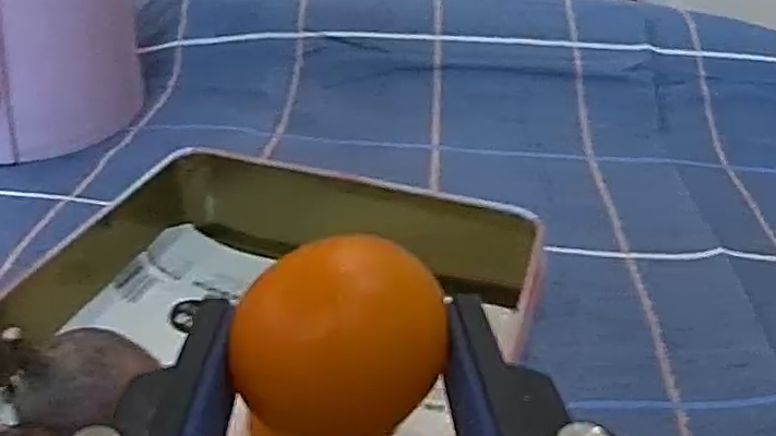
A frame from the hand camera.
In a frame centered on the orange at [338, 348] with image x pointing right, is the x coordinate of the printed packet at [182, 273] positive or negative?
[1] positive
[2] negative
[2] negative
If we want the printed packet at [182, 273] and the orange at [338, 348] less likely to touch, which way should the orange at [338, 348] be nudged sideways in the picture, left or right?
[1] left
[2] right
[2] right
In a nearest-first ordering of the orange at [338, 348] and the printed packet at [182, 273] by distance from the camera, would placing the printed packet at [182, 273] second be wrong or correct?
[1] wrong
[2] correct
[2] correct
A robot must accept the correct claim about distance to the camera. Which does it accept: the orange at [338, 348] is nearer or the printed packet at [182, 273] is nearer?
[1] the printed packet is nearer
[2] the orange is nearer
[2] the orange is nearer
